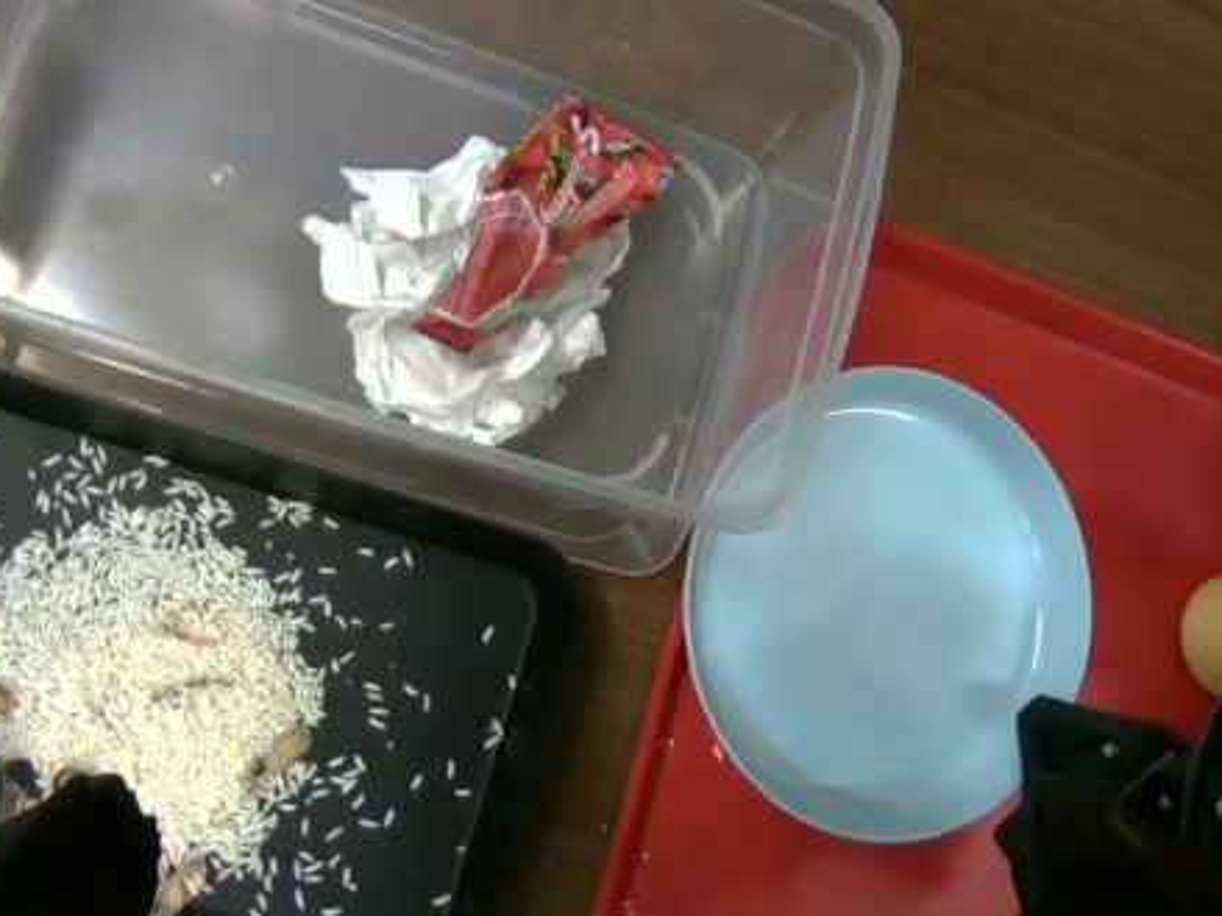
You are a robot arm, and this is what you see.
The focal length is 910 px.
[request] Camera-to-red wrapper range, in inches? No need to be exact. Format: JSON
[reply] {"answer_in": 14}
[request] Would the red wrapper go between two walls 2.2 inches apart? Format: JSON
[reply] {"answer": true}
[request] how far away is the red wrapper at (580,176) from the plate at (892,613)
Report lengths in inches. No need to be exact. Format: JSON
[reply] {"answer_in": 9}
